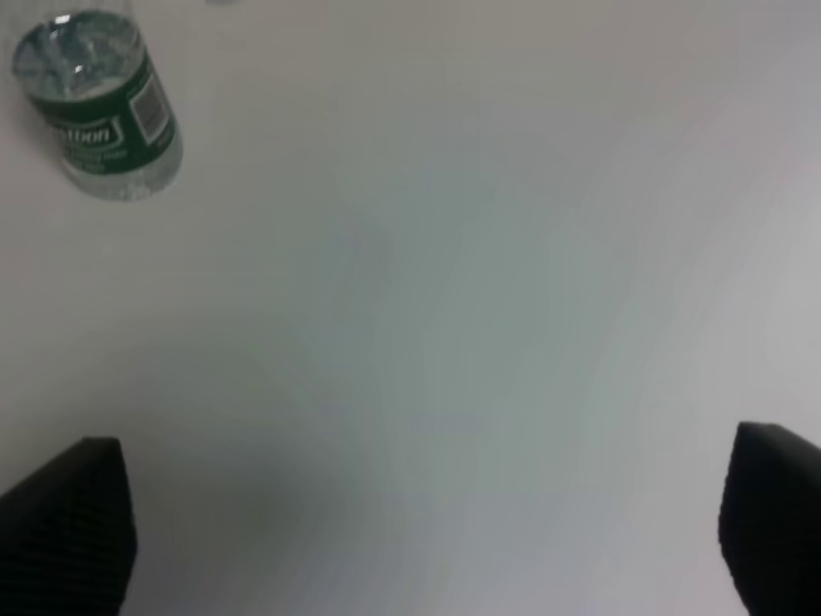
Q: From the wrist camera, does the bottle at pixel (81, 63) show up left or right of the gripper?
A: Left
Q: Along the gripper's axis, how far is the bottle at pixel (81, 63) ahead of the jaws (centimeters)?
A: 25.3 centimeters
